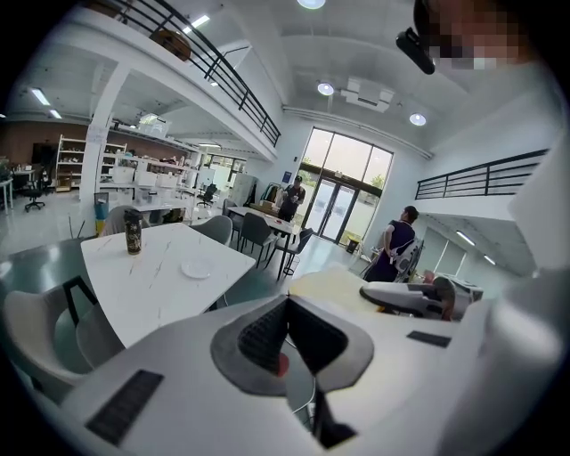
Q1. what depth is the plate at (197,269) at
Reply in plain English.
A1. Around 0.51 meters.

Q2. what depth is the spot at (306,256) at
Reply in plain English.
A2. Around 3.13 meters.

Q3. what depth is the spot at (325,168) at
Reply in plain English.
A3. Around 4.87 meters.

Q4. what depth is the spot at (392,196) at
Reply in plain English.
A4. Around 4.20 meters.

